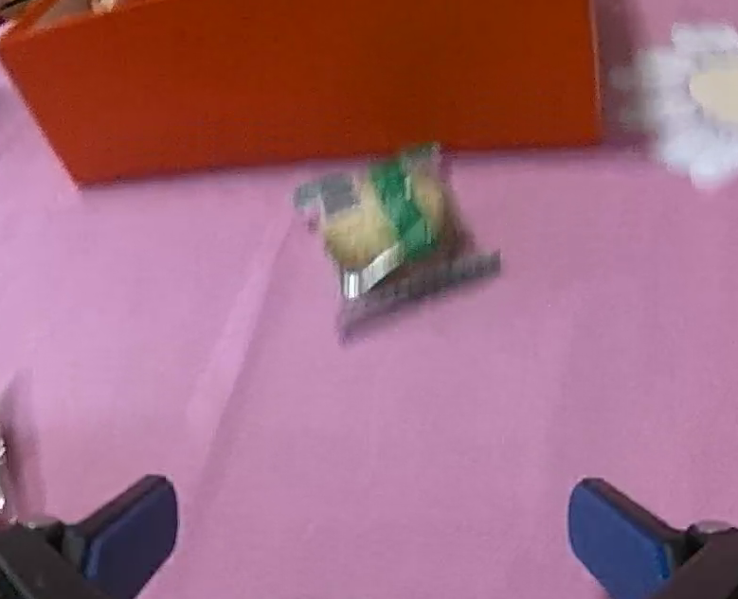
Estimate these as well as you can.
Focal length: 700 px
- camera depth of the spot at pixel x=639, y=18: 35.9 cm
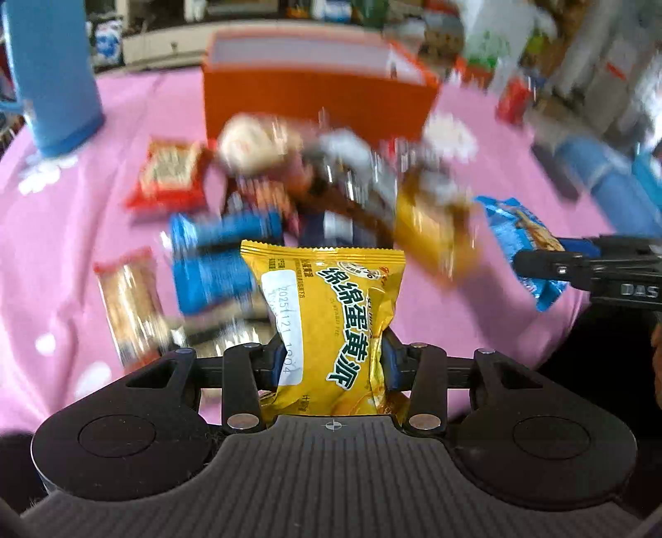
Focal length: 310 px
- camera depth of the spot at pixel x=332, y=307: 12.8 cm
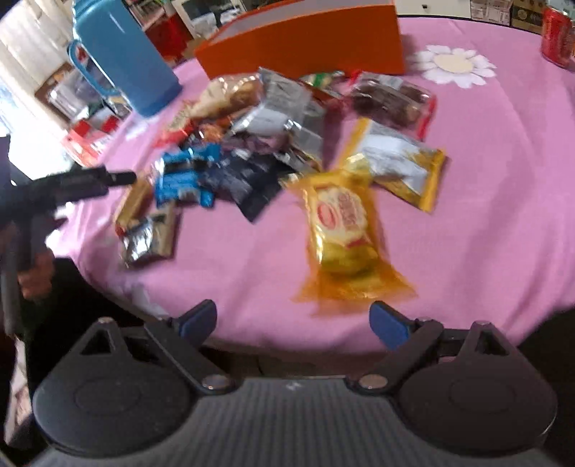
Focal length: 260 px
- camera depth of the spot at pixel x=396, y=42: 24.1 cm
